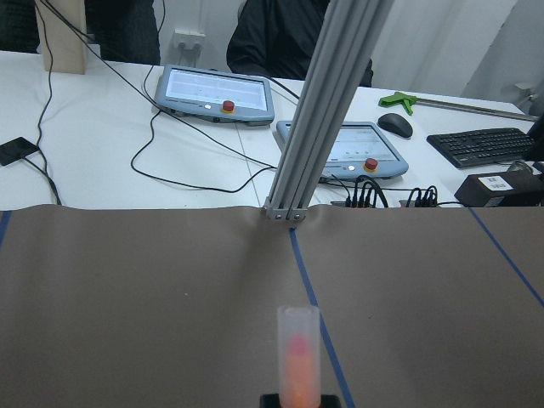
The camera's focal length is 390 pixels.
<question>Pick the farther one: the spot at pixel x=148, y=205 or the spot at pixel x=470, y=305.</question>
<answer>the spot at pixel x=148, y=205</answer>
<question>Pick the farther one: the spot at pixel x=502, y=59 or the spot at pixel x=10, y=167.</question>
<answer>the spot at pixel x=502, y=59</answer>
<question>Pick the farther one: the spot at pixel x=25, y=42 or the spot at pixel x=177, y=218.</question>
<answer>the spot at pixel x=25, y=42</answer>
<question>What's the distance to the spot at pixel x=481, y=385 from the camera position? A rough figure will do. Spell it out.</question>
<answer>five hundred seven millimetres</answer>
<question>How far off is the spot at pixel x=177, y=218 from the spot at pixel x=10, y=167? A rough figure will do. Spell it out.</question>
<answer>three hundred eighty-five millimetres</answer>
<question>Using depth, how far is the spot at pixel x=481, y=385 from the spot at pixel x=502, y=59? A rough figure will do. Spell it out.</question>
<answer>two thousand one hundred fifteen millimetres</answer>
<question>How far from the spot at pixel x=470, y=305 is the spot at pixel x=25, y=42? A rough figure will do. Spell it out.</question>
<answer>one thousand two hundred forty-four millimetres</answer>
